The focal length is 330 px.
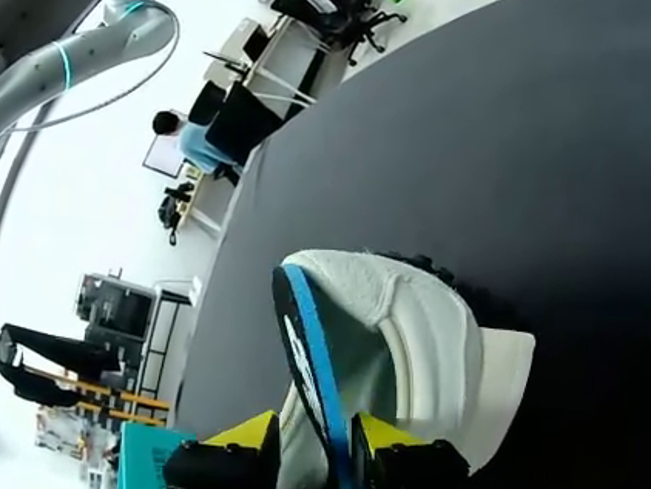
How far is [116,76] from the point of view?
2.375 m

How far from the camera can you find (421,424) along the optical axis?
9.8 cm

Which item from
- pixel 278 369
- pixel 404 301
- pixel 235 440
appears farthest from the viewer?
pixel 278 369

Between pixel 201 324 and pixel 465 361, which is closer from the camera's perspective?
pixel 465 361

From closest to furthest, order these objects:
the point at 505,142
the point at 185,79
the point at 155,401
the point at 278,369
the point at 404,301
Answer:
1. the point at 404,301
2. the point at 505,142
3. the point at 278,369
4. the point at 155,401
5. the point at 185,79

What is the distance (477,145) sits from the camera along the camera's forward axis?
22.0cm

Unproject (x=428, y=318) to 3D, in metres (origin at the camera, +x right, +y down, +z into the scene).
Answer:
(0.037, 0.026, 0.112)

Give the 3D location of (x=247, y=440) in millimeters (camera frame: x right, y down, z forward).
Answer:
(-24, 58, 83)

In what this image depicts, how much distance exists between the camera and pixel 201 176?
2326 millimetres

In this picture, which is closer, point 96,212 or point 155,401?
point 155,401

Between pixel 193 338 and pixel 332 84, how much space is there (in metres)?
2.876

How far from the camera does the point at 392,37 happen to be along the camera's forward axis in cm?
228.5

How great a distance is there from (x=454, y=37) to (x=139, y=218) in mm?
2874

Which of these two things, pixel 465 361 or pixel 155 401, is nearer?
pixel 465 361

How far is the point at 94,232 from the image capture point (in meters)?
2.337

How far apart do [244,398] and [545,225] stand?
0.378m

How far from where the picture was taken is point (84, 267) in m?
2.271

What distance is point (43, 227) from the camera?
2.075 metres

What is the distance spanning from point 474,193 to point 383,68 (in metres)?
0.287

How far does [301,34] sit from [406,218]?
4114 millimetres

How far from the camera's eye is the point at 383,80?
15.23 inches

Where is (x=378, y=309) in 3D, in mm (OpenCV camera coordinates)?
(17, 21, 103)

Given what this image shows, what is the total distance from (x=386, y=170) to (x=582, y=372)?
9.61 inches
